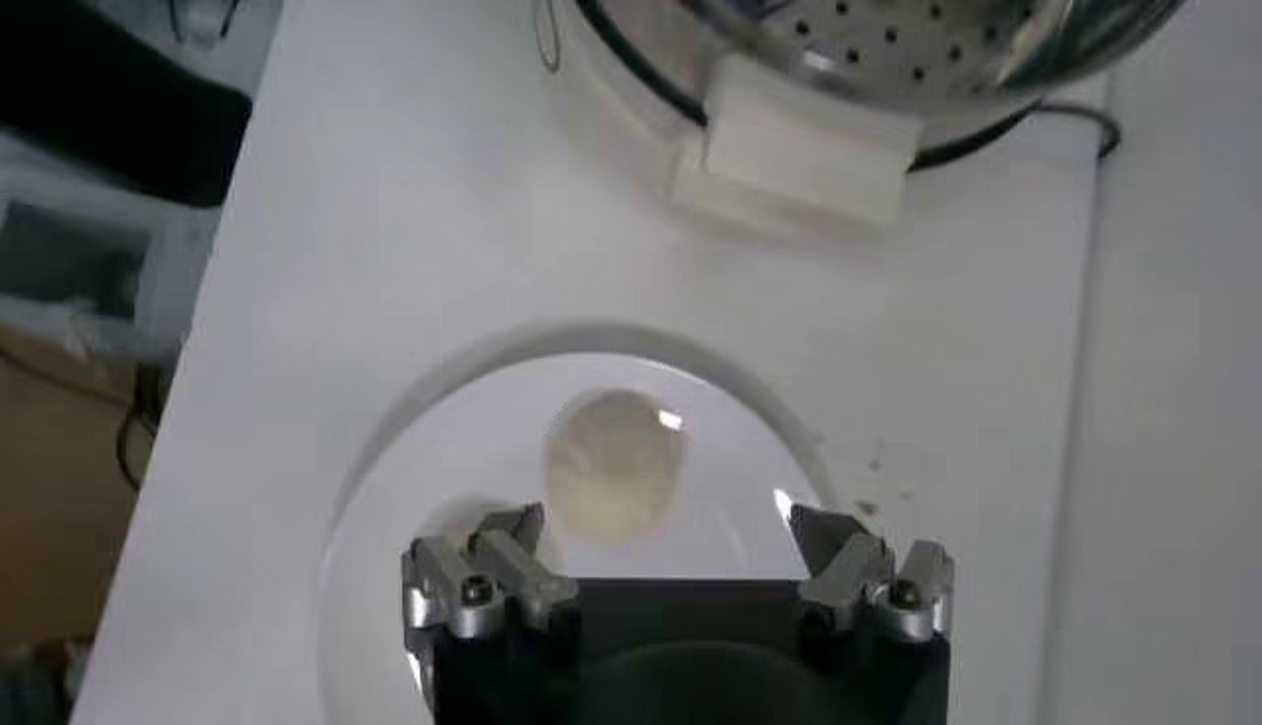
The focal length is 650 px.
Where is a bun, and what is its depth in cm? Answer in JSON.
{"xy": [614, 461], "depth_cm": 39.5}
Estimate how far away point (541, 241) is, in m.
0.41
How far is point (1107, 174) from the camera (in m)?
0.48
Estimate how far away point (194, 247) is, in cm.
84.7
